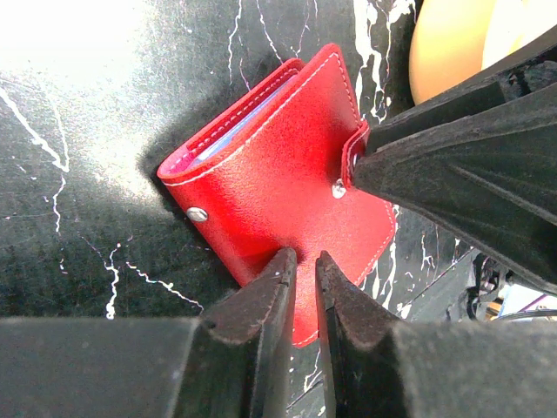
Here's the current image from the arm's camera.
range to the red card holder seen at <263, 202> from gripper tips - 32 millimeters.
